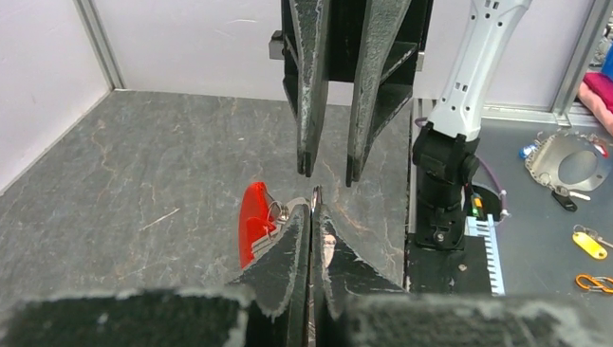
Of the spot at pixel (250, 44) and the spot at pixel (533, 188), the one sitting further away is the spot at pixel (250, 44).
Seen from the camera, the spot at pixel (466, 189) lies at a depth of 66.8 centimetres.
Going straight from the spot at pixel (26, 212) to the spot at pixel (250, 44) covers 52.6 centimetres.
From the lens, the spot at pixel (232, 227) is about 64.9 centimetres away.
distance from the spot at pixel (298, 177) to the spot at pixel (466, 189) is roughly 28.3 centimetres
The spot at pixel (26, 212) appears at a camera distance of 69.7 centimetres.
